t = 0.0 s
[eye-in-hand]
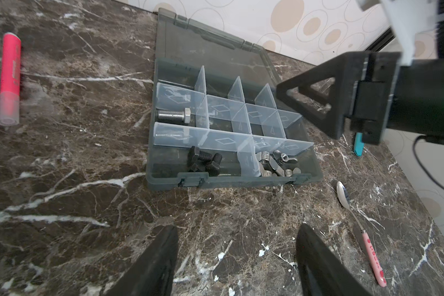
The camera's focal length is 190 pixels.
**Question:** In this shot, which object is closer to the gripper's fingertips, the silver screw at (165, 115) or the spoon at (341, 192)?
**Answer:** the silver screw

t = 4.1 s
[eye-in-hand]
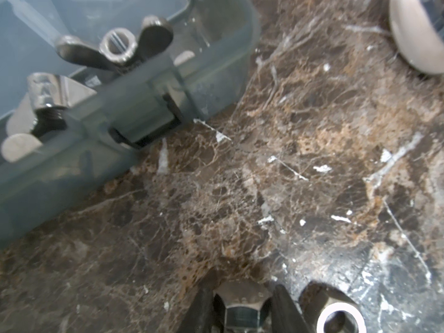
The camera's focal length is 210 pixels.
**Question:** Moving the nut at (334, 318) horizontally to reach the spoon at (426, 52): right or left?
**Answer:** right

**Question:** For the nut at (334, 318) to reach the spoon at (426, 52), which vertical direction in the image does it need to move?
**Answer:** up

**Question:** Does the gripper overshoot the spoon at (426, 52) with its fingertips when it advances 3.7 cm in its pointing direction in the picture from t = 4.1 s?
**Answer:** no

